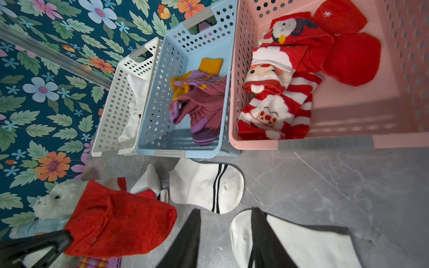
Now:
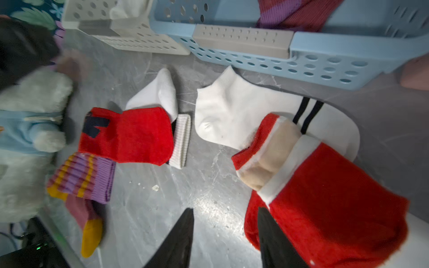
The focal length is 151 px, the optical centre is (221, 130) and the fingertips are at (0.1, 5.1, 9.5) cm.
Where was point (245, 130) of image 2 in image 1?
[195, 192]
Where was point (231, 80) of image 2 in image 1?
[184, 163]
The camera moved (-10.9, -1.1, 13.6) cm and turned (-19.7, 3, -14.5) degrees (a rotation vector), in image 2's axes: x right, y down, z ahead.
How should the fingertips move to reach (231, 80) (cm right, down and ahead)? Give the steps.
In image 1: (184, 163)
Lens distortion: small
Without the rotation = (184, 163) rotated by (19.7, -3, 14.5) degrees = (175, 100)
Disparity in x = 175 − 231 = -56 px
Pixels from centre = 175 − 221 = -46 px
Depth = (focal length × move right − pixels from centre × move ahead) / disparity = (151 × (-10.9) − (-46) × 13.6) / (-56) = (-1645.9 − (-625.6)) / (-56) = -1020.3 / (-56) = 18.2 cm
Right of the camera ≈ 1.3 cm
Down from the camera ≈ -5.6 cm
Offset = (right, down, depth) − fingertips = (1.3, -5.6, 18.2) − (0.1, 5.1, 9.5) = (1.2, -10.7, 8.7) cm
Between the fingers? no
